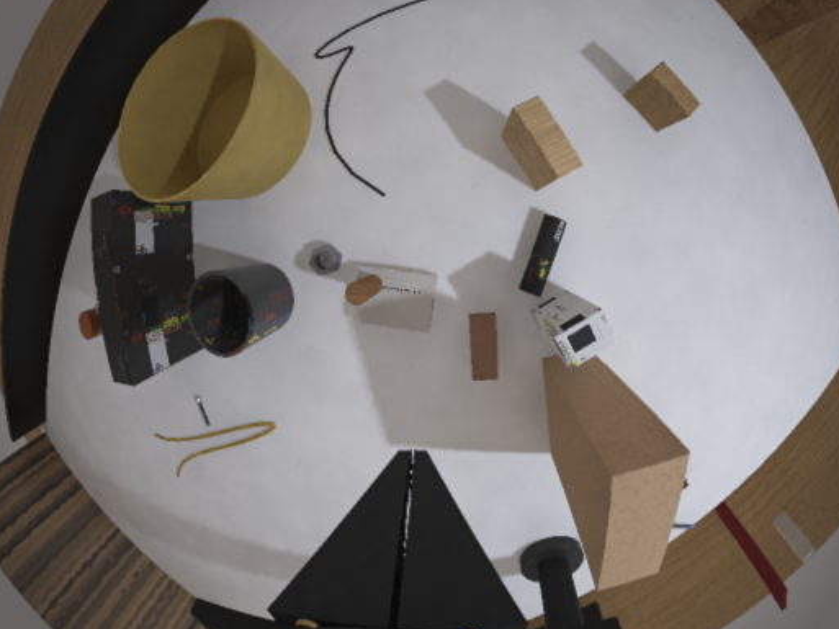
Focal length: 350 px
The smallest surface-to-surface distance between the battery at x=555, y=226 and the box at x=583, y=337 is 0.9 centimetres.
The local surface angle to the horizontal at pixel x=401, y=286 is 0°.
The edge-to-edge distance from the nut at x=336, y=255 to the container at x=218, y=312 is 3.2 centimetres.
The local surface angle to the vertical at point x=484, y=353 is 90°.
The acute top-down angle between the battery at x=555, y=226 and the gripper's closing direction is 72°.
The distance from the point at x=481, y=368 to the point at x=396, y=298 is 10.0 centimetres.
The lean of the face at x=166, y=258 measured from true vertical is 0°.
